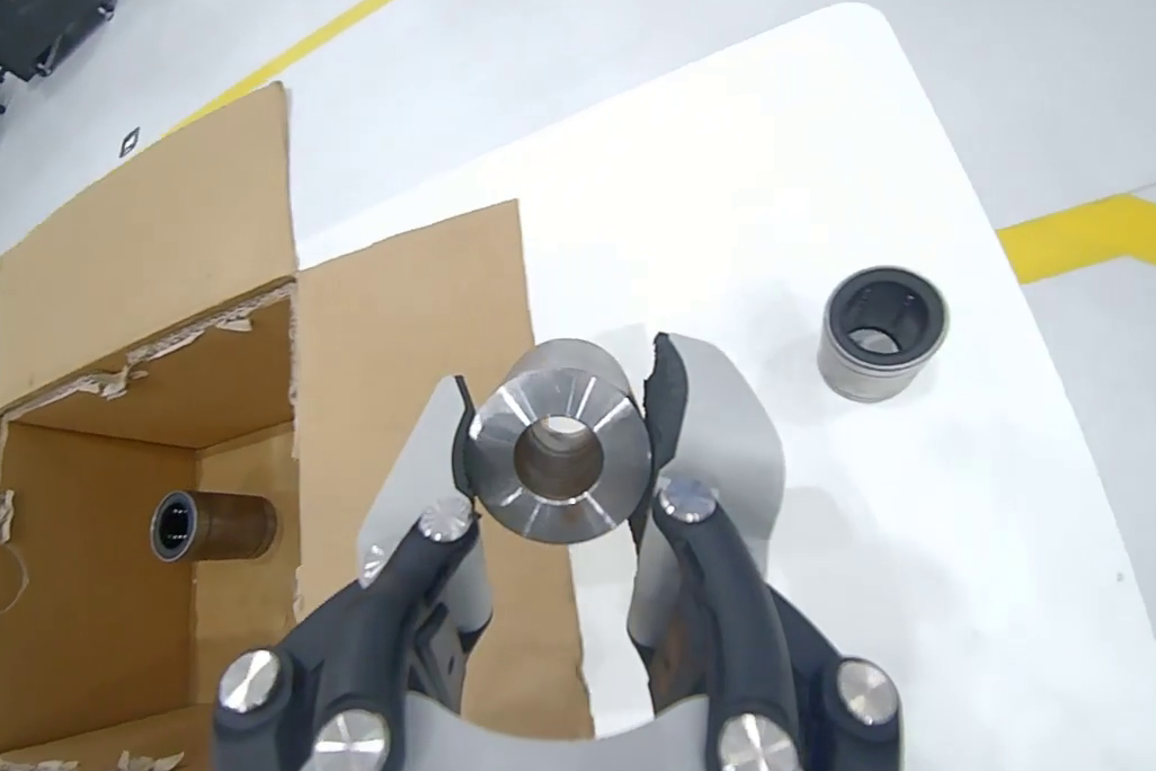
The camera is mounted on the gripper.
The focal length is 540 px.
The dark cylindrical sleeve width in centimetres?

about 4.9 cm

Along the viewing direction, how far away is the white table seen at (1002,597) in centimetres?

about 25.1 cm

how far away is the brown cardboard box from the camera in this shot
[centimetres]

about 30.7 cm

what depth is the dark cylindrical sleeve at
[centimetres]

about 37.6 cm

